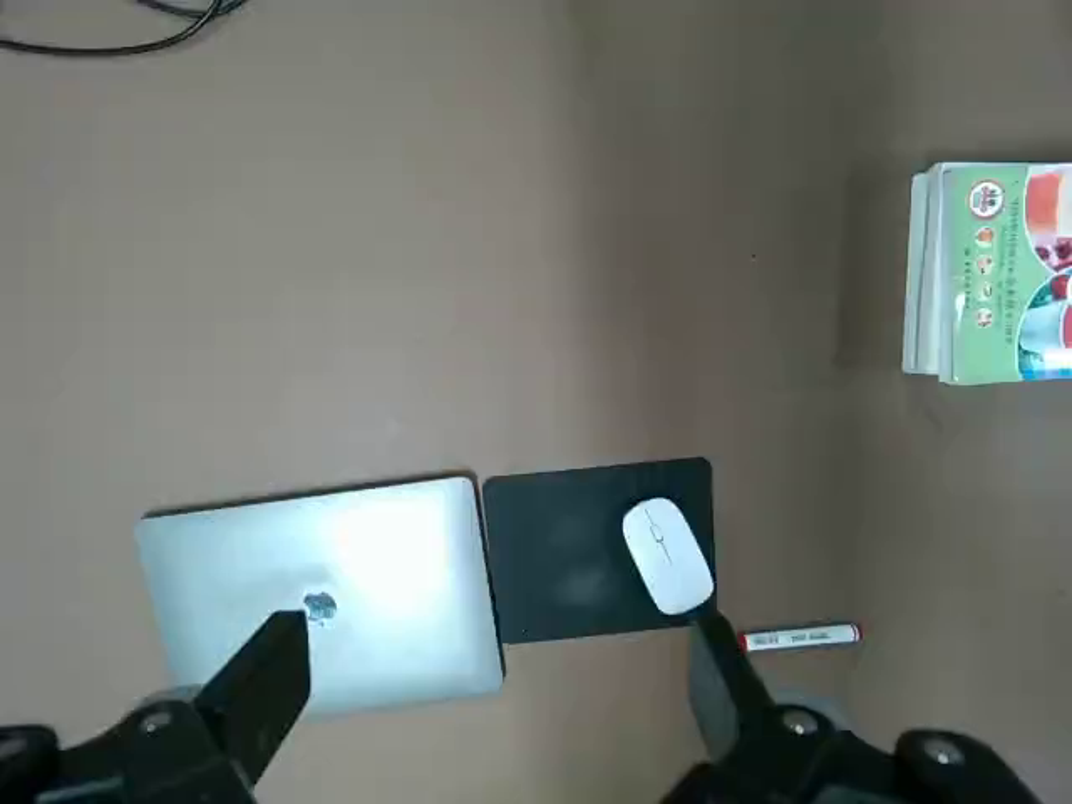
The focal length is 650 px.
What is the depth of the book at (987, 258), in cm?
52.8
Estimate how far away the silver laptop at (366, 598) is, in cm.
59.7
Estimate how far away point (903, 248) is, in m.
0.57
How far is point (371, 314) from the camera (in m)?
0.56
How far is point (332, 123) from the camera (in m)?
0.54
